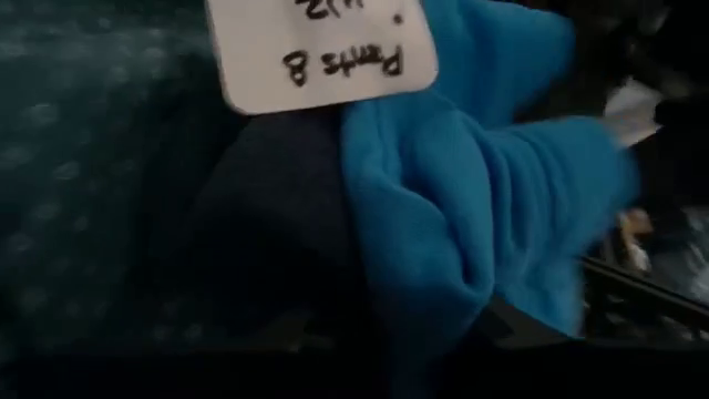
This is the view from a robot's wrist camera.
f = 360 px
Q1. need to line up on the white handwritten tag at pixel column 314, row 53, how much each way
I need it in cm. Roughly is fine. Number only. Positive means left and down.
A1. (2, -6)

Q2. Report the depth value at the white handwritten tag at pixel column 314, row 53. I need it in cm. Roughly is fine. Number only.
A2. 9

